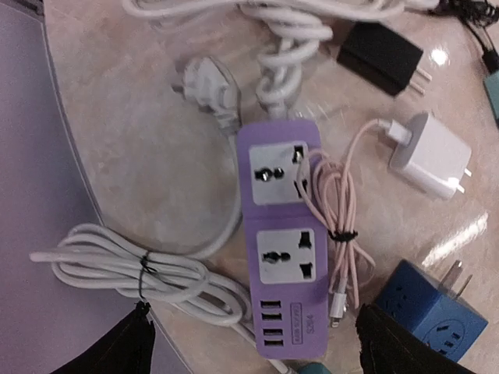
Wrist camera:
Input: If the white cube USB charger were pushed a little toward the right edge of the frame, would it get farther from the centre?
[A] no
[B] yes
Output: [B] yes
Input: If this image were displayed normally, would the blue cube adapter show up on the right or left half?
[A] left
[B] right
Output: [B] right
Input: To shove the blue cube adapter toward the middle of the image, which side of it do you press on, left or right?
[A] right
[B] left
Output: [A] right
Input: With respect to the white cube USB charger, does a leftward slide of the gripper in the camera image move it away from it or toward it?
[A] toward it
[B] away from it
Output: [B] away from it
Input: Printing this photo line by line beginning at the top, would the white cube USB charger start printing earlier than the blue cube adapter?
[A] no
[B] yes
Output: [B] yes
